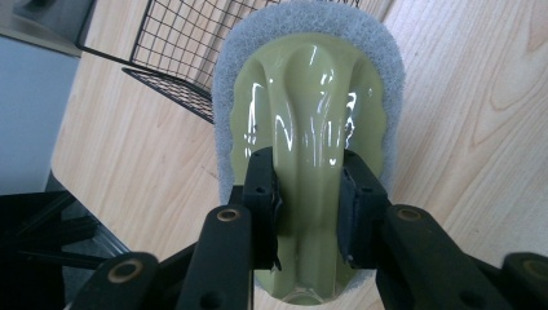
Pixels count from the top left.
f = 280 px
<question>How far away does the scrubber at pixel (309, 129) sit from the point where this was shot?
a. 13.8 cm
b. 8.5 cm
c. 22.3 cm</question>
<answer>b.</answer>
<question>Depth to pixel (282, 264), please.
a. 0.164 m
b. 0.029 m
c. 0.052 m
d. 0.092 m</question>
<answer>d.</answer>
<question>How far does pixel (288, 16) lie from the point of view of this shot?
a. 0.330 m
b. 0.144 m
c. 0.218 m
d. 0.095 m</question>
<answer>d.</answer>
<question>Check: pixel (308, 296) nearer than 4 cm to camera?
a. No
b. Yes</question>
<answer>a.</answer>
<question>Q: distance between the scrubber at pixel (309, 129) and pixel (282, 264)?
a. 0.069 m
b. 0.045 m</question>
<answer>b.</answer>
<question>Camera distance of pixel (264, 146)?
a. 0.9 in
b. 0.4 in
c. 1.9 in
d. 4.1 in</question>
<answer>d.</answer>
